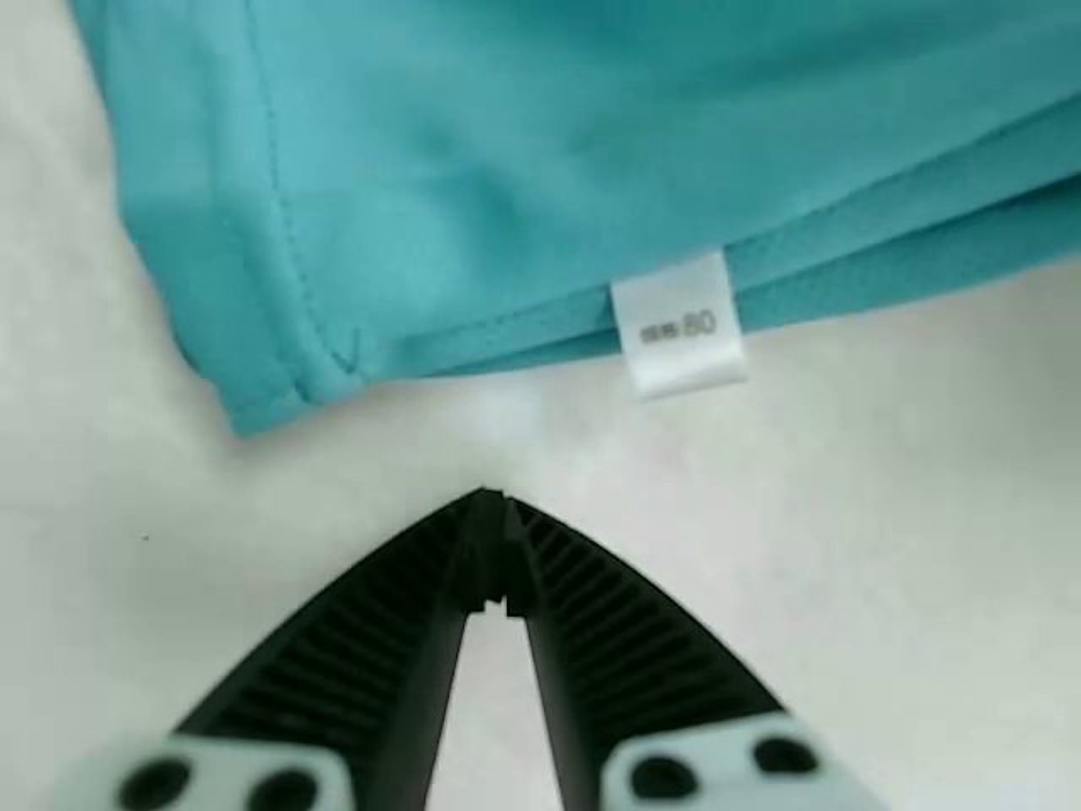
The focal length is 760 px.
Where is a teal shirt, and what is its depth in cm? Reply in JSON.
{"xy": [377, 190], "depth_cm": 10.8}
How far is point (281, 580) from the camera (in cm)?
13.0
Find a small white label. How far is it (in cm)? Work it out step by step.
Pixel: (681, 337)
Edges: (666, 270), (692, 388)
Size in pixels = sqrt((692 - 666)^2 + (388 - 270)^2) = 121 px
Physical size ≈ 1.7 cm
Depth = focal length * physical size / size in pixels = 760 * 1.7 / 121 = 10.7 cm
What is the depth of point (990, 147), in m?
0.101
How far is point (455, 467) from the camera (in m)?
0.123
